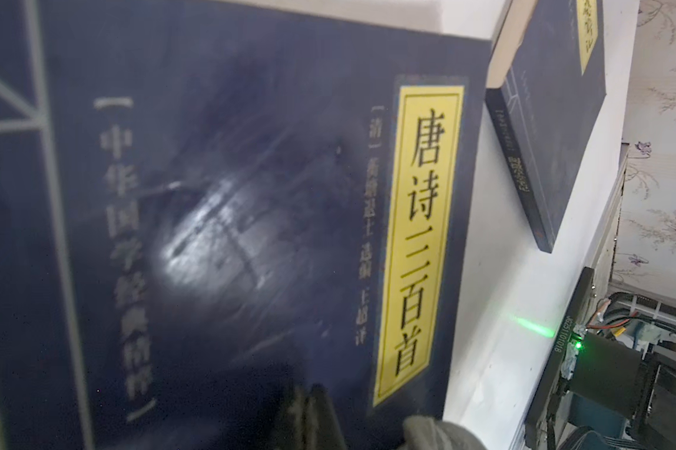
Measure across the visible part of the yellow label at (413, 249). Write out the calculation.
Real span ≈ 9.2 cm
Endpoints: (398, 389), (432, 85)
Span in pixels = √((432 − 398)² + (389 − 85)²) = 306 px
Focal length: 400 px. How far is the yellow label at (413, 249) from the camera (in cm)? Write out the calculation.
Distance = focal length × real span / span in pixels = 400 × 9.2 / 306 = 12.0 cm
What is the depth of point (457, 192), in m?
0.13
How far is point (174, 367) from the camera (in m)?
0.07
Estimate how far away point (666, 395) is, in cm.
37.3
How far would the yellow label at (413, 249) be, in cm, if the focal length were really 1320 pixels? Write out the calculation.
Distance = focal length × real span / span in pixels = 1320 × 9.2 / 306 = 39.7 cm
